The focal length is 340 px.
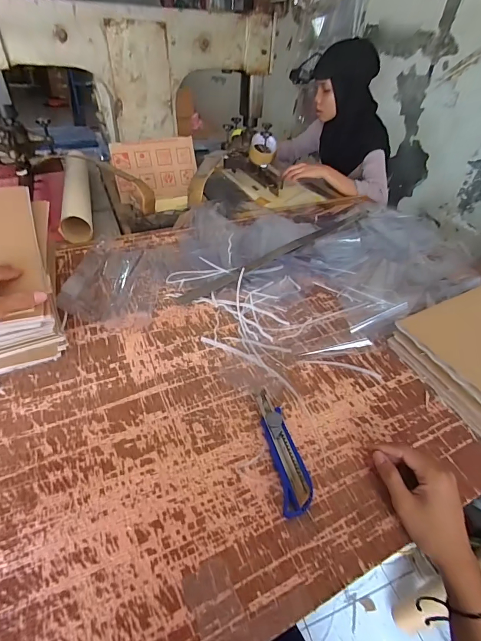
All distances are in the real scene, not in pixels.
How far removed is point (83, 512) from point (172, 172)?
0.916 metres

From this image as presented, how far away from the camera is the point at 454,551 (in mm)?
339

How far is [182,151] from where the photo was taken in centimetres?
100.0

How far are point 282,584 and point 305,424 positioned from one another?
184 millimetres

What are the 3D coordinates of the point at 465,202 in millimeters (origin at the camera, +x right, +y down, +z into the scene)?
(793, -414, 1180)

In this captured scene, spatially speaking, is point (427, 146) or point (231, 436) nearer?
point (231, 436)

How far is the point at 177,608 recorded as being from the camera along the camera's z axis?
318 millimetres

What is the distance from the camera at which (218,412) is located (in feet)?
1.551

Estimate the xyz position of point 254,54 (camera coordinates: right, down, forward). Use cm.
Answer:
(3.9, -74.4, 93.7)

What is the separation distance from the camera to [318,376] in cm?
52.8

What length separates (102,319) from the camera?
0.585m

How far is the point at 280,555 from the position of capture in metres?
0.355

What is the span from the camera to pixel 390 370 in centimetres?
54.8

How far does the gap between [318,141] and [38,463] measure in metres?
1.380

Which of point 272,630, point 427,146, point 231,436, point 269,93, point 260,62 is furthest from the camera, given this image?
point 269,93

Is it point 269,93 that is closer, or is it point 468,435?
point 468,435

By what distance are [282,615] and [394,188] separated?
1.547 metres

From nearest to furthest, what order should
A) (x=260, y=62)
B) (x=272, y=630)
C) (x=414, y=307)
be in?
(x=272, y=630)
(x=414, y=307)
(x=260, y=62)

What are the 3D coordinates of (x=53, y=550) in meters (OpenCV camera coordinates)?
(-0.190, 0.234, 0.342)

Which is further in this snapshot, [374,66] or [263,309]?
[374,66]

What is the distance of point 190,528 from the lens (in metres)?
0.366

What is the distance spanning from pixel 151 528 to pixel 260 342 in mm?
307

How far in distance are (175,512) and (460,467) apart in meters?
0.365
